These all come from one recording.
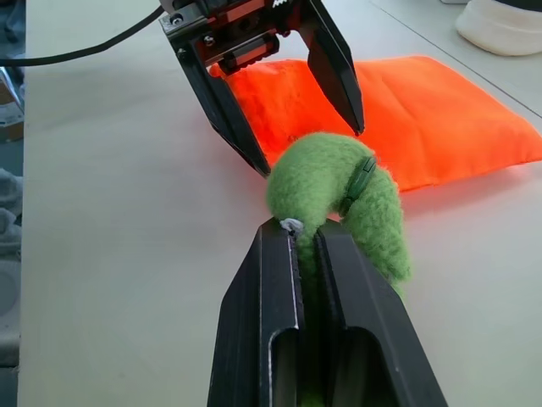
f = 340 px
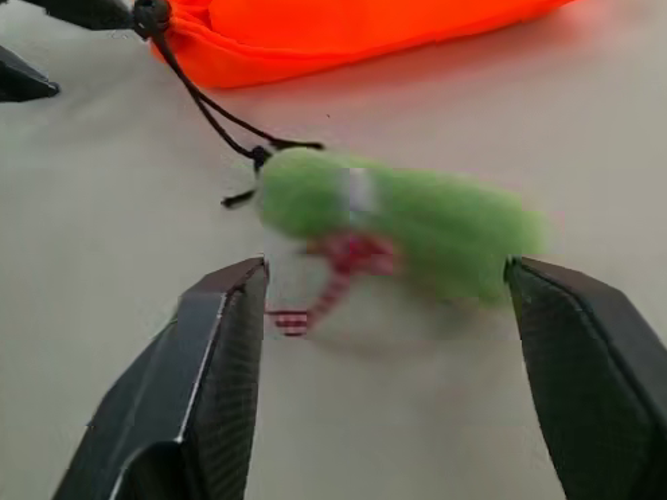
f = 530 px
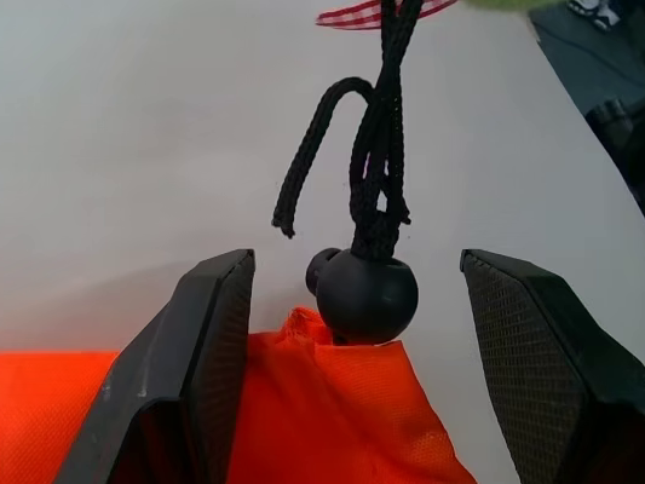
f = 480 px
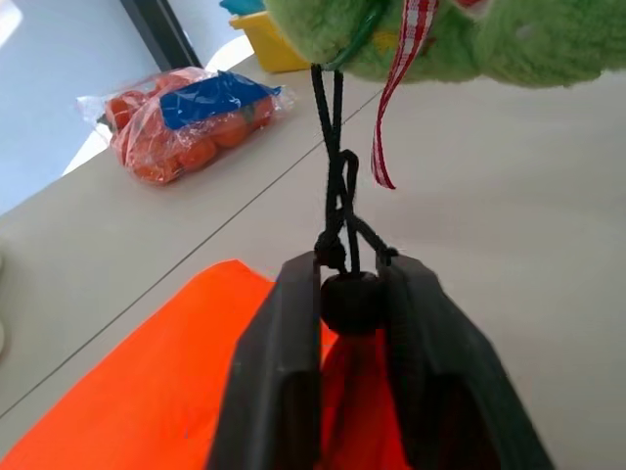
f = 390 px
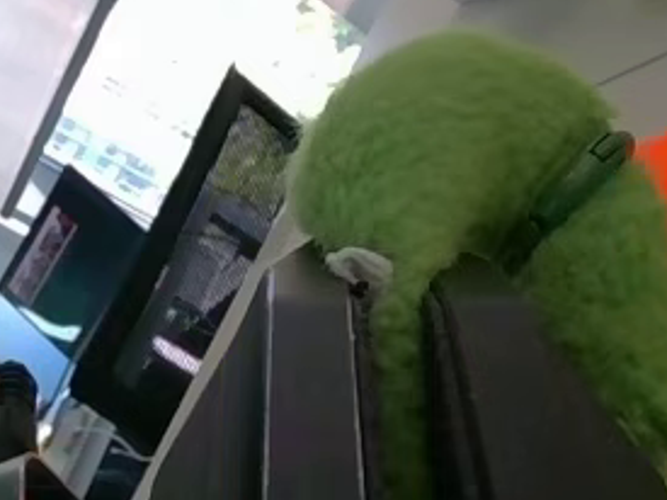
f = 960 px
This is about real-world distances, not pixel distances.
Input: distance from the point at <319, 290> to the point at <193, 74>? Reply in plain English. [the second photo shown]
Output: My estimate is 12.6 cm.
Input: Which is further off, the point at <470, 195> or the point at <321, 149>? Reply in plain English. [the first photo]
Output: The point at <470, 195>, it's more distant.
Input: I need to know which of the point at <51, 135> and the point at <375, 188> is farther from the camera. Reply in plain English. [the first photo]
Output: the point at <51, 135>
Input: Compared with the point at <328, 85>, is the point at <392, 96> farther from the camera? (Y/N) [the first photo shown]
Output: Y
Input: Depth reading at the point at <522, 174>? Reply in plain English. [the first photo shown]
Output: Depth: 22.9 cm.
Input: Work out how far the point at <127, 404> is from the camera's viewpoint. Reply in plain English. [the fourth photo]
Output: The camera is 13.7 cm from the point at <127, 404>.
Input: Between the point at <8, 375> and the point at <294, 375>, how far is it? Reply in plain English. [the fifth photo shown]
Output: Around 14.5 cm, point to point.
